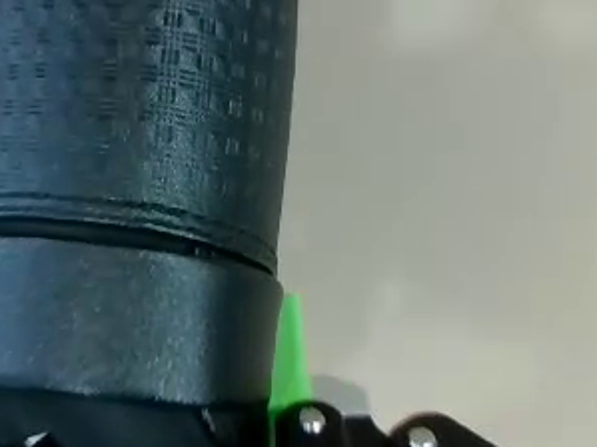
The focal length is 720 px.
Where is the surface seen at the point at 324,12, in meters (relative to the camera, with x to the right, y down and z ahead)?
(0.010, -0.078, 0.263)

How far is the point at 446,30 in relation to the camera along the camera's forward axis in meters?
0.259

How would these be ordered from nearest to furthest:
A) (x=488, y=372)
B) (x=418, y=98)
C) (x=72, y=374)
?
(x=72, y=374), (x=418, y=98), (x=488, y=372)

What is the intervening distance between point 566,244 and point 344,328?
98mm

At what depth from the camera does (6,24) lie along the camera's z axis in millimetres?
98

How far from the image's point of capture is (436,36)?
261 mm

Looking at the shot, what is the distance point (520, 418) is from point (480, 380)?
2.9 cm

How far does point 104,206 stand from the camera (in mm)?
99

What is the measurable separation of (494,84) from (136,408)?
206mm

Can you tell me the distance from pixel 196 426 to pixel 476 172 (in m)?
0.200

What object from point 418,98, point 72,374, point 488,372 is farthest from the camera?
point 488,372

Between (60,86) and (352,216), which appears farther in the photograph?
(352,216)

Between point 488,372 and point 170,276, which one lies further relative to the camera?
point 488,372

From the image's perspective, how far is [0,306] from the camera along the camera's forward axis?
0.097 meters

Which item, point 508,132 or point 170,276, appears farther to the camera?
point 508,132

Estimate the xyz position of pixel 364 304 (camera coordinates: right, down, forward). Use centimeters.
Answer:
(2.8, 3.4, 30.2)

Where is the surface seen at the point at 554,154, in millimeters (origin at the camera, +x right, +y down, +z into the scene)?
(99, -25, 270)

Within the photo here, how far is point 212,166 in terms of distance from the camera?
4.17 inches

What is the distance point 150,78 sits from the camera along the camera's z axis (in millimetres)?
100

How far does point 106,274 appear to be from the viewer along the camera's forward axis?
9.7cm

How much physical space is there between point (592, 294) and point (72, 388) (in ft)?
0.805

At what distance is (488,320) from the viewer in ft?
0.976
